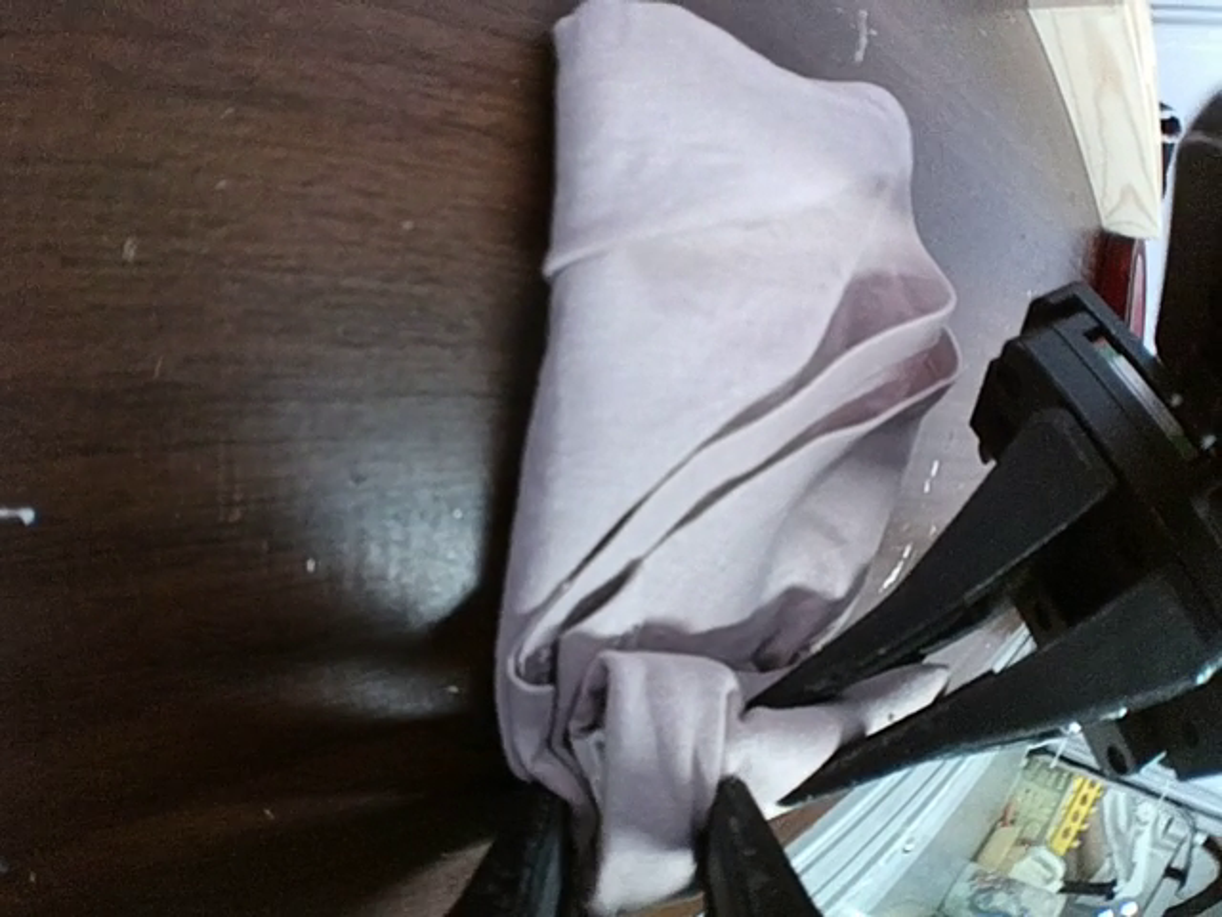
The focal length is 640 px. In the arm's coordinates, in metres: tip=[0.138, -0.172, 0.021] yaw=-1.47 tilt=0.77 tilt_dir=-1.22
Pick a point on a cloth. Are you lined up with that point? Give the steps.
Cloth: at (753, 352)
Where the gripper would land if lowered vertically: (576, 761)
Offset right in the image ~ 0.032 m
Offset up in the image ~ 0.067 m
Image right, in the arm's axes = (cos(yaw), sin(yaw)) = (cos(-1.47), sin(-1.47)) = (0.101, -0.995)
Image up, in the arm's axes = (-sin(yaw), cos(yaw)) = (0.995, 0.101)
Move = offset right * image right + offset up * image up = 0.032 * (0.101, -0.995) + 0.067 * (0.995, 0.101) = (0.070, -0.025) m
New position = tip + move = (0.138, -0.172) + (0.070, -0.025) = (0.208, -0.197) m
Length of the move = sqrt(0.070**2 + (-0.025)**2) = 0.074 m
Lined up (within 0.02 m)? 0.074 >= 0.02, so no
